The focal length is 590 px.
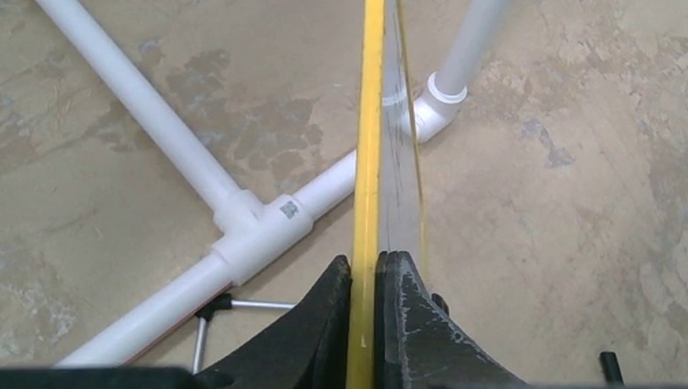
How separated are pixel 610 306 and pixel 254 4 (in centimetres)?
40.4

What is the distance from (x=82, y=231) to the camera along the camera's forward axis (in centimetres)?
41.9

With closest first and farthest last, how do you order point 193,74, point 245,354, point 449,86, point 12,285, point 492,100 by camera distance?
point 245,354 → point 12,285 → point 449,86 → point 193,74 → point 492,100

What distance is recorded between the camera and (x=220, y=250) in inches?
15.79

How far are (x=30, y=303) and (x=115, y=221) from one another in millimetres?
71

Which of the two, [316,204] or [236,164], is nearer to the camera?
[316,204]

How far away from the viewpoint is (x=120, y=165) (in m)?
0.444

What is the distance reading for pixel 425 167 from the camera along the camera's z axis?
0.487 m

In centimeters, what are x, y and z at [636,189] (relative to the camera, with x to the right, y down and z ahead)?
(27.0, -0.5, 51.6)

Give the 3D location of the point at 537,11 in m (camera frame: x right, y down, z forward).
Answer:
(0.206, -0.195, 0.600)

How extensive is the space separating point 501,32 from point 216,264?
1.208 feet

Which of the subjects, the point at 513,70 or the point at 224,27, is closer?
the point at 224,27

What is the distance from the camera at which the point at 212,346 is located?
398 millimetres

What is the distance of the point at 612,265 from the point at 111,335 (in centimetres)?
37.9

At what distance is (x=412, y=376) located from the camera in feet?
0.256

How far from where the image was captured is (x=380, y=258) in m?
0.138

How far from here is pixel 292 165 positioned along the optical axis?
0.468 m

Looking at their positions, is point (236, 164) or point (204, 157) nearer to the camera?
point (204, 157)

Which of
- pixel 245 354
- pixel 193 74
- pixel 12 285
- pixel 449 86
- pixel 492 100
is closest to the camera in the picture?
pixel 245 354

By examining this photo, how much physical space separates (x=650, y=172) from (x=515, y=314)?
213 millimetres

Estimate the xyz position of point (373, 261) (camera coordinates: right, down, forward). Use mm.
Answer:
(7, 15, 135)

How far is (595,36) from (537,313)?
329 mm

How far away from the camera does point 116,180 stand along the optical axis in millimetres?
439
